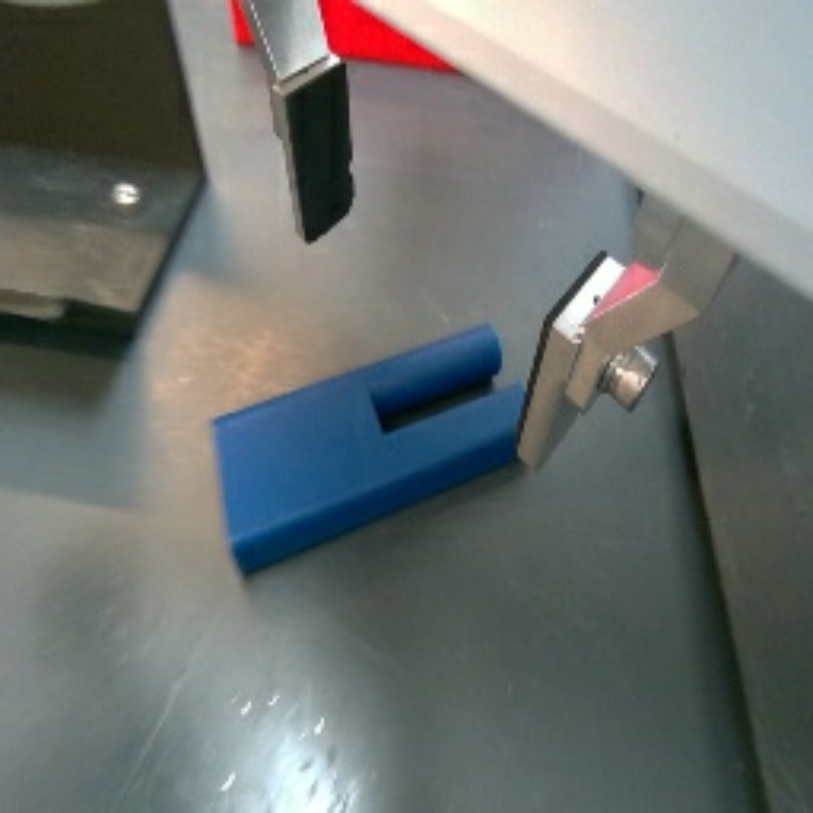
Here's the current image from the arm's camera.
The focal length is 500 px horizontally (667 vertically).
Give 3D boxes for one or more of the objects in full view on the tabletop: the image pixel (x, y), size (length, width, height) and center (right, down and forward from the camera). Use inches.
- blue plastic block: [303, 468], [3.8, 1.5, 0.6], [-0.4, 0.4, 6.4] in

